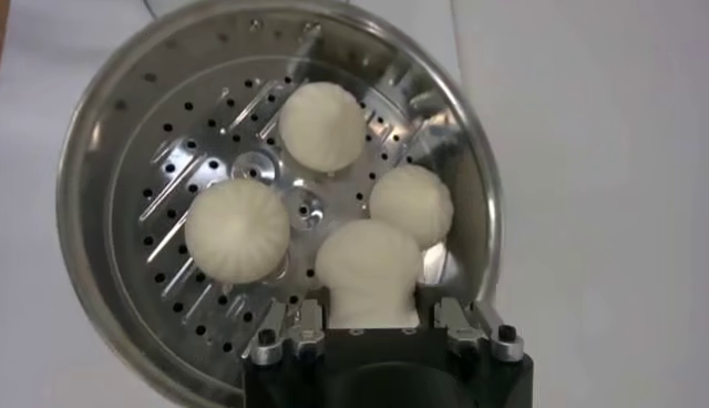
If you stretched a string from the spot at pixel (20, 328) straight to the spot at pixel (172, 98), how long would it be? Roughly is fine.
10 inches
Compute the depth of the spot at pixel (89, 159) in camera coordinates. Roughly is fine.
9 inches
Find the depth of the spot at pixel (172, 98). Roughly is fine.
12 inches
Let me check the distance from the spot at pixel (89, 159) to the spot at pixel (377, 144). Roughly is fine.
9 inches
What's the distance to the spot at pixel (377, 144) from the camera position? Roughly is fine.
13 inches
